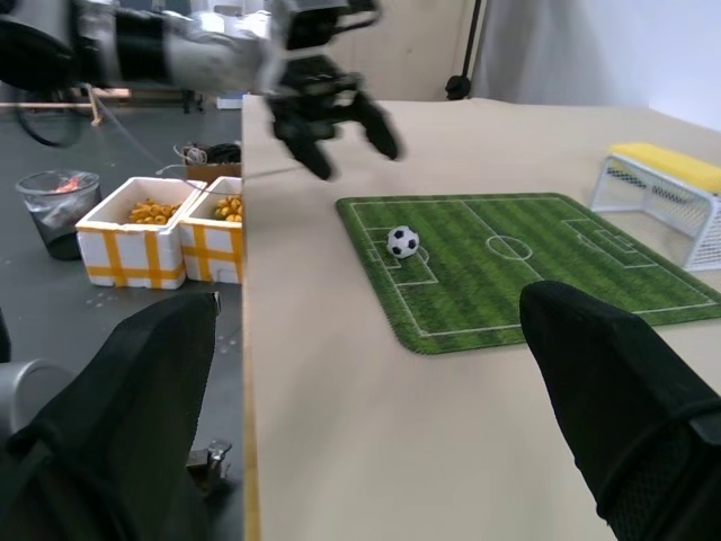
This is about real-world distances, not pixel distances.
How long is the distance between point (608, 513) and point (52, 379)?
0.386 m

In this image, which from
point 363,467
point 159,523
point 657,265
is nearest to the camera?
point 159,523

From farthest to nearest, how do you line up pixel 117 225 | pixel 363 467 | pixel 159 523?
pixel 117 225
pixel 363 467
pixel 159 523

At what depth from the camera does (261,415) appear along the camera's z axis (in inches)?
7.52

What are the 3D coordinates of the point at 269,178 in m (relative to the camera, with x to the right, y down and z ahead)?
(-0.080, -0.085, 0.417)

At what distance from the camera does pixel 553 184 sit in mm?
460

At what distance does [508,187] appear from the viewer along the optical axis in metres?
0.440

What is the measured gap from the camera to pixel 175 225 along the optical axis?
4.380ft

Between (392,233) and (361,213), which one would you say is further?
(361,213)

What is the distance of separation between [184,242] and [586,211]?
4.048 ft

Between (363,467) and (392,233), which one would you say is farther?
(392,233)

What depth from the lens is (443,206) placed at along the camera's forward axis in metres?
0.389

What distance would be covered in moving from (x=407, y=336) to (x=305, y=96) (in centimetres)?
20.3

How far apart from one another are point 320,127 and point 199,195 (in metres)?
1.269

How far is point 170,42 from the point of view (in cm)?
31.4

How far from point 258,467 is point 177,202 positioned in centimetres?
154.5

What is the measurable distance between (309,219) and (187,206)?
121.3cm

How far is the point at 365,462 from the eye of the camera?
0.572 feet

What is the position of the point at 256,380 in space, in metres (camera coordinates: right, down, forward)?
(-0.046, 0.052, 0.207)

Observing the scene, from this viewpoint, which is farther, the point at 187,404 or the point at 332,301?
the point at 332,301

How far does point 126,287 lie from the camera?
1422 millimetres

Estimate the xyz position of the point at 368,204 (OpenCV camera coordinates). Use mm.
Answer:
(12, -55, 380)

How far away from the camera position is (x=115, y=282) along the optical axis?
4.613ft
